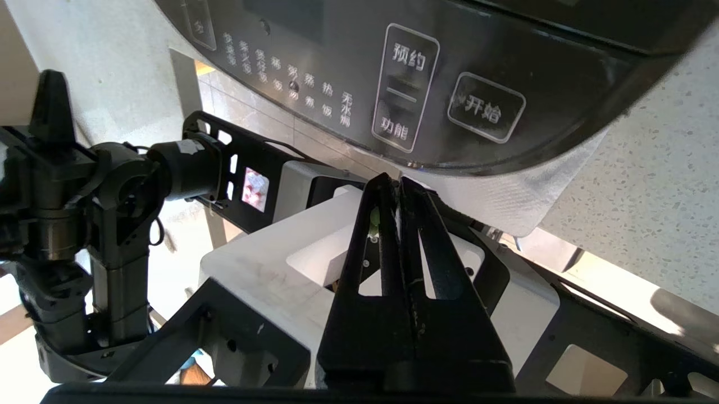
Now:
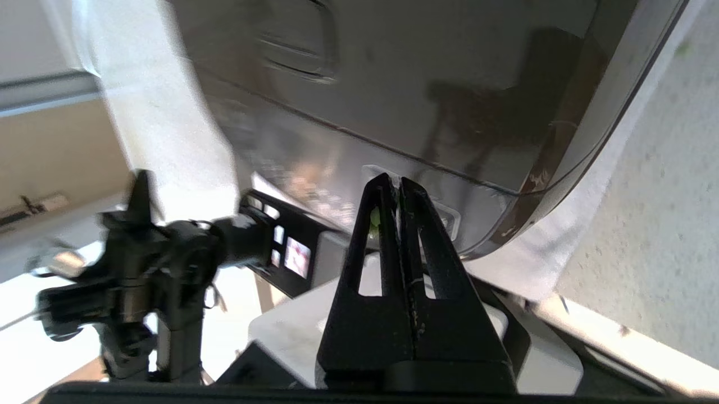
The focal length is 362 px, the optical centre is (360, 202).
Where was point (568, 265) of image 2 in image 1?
[560, 198]
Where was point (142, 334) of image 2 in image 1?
[71, 273]
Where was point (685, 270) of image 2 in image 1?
[684, 202]
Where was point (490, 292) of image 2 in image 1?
[466, 228]
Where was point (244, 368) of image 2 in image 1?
[200, 308]
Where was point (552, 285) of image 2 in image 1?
[539, 220]
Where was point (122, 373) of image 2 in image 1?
[49, 317]
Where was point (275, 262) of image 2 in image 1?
[229, 195]
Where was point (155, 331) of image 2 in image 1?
[88, 270]
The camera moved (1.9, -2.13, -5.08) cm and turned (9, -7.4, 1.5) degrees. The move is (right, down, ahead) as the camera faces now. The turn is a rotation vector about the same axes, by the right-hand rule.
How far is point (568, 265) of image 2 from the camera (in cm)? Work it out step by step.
In image 1: (560, 198)
Lens distortion: small
With the camera's turn undone = (560, 198) rotated by (-9, 7.4, -1.5) degrees = (629, 251)
Shift in x = 629 - 568 = 61 px
Pixels from centre = 629 - 360 = 269 px
Depth = (focal length * move right - pixels from centre * move ahead) / shift = (362 * 1.9 - 269 * (-5.08)) / 61 = (687.8 - (-1366.52)) / 61 = 2054.32 / 61 = 33.7 cm
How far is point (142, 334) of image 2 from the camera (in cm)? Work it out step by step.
In image 1: (71, 273)
Lens distortion: small
With the camera's turn undone = (71, 273) rotated by (-9, 7.4, -1.5) degrees = (133, 332)
Shift in x = 133 - 142 = -9 px, too small to triangulate
Depth: about 50.8 cm
